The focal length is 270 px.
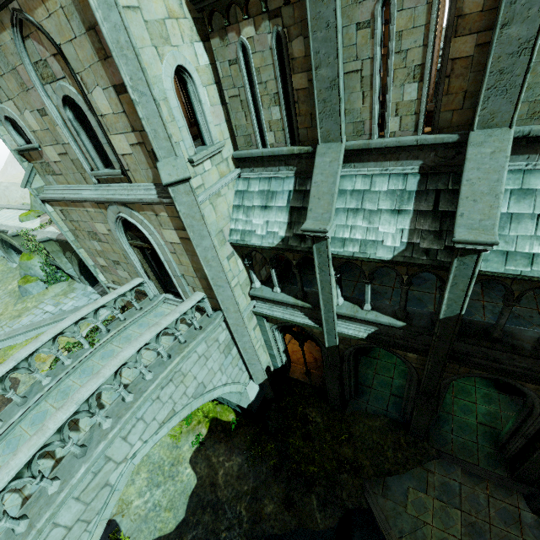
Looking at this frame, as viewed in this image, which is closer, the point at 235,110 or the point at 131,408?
the point at 131,408

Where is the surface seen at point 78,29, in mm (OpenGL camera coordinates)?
(-3863, 4848, -5434)

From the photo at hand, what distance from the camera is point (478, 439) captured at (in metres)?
10.3

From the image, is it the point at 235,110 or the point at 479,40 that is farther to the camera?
the point at 235,110

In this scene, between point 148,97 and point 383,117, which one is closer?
point 148,97

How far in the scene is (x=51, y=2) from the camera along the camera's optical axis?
5.33 meters

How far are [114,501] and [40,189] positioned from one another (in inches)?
419

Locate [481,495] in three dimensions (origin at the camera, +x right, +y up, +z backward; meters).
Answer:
(7.25, -7.75, -9.27)

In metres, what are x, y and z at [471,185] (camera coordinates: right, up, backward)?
(3.99, 1.68, -5.35)

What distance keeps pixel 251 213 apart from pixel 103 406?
269 inches

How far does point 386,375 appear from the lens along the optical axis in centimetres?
1292

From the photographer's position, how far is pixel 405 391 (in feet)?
33.9

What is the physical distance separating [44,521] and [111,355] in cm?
417

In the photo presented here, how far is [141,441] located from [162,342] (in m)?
2.82

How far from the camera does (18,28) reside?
612cm

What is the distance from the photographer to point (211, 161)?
7.75 metres

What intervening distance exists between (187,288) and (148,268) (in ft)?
6.34

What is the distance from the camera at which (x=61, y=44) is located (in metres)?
5.85

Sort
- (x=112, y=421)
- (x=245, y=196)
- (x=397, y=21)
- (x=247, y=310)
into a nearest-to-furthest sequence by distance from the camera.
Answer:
(x=397, y=21)
(x=112, y=421)
(x=245, y=196)
(x=247, y=310)

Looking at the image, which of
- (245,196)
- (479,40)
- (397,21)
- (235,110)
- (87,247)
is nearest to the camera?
(479,40)

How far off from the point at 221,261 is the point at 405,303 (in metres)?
5.43

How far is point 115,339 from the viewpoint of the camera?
946 cm

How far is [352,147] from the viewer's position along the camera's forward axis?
6.64 meters
